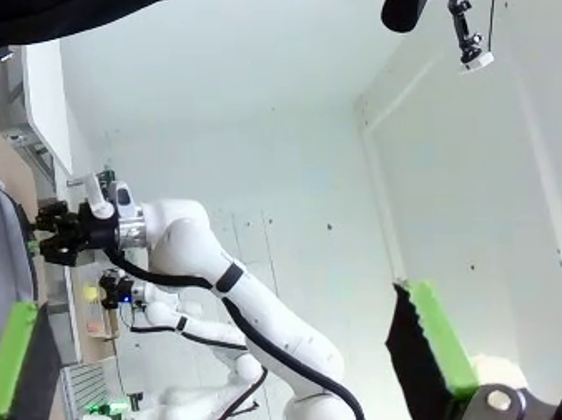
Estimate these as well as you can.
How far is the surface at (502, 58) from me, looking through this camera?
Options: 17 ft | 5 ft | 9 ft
9 ft
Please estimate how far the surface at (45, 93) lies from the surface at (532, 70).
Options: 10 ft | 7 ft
7 ft
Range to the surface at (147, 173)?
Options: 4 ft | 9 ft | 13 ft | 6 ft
13 ft
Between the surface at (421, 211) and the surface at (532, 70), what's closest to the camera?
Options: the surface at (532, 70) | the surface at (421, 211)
the surface at (532, 70)
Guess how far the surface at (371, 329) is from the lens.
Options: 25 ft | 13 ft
13 ft
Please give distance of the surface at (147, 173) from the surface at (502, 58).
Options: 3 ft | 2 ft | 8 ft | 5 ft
8 ft
